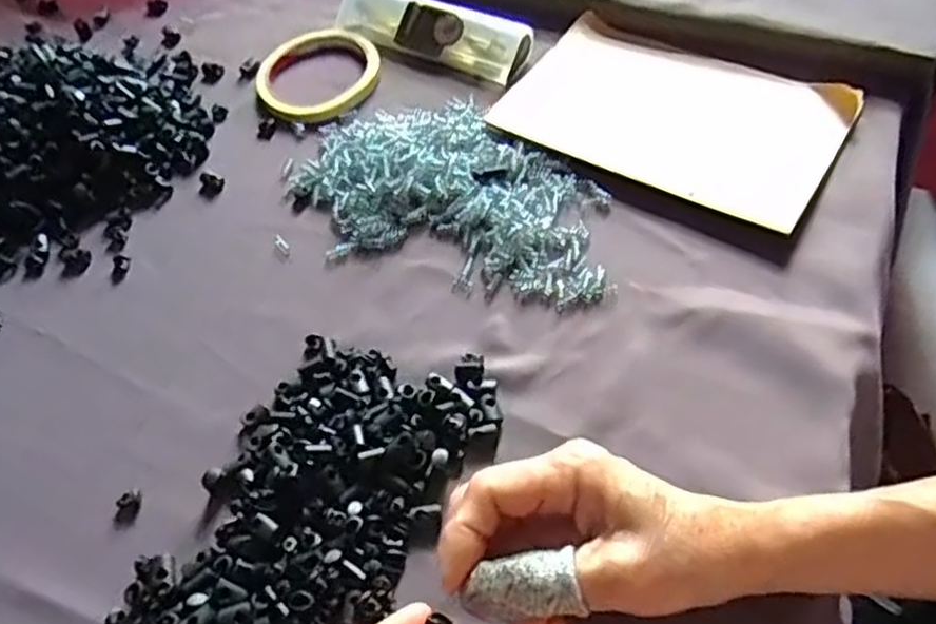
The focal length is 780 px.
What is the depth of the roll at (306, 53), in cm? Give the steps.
Edge pixels: (254, 76), (379, 75)
Physical span ≈ 9.1 cm
Apparent span = √((379 - 254)² + (76 - 75)²) = 125 px
Depth = focal length × physical span / apparent span = 780 × 9.1 / 125 = 56.8 cm
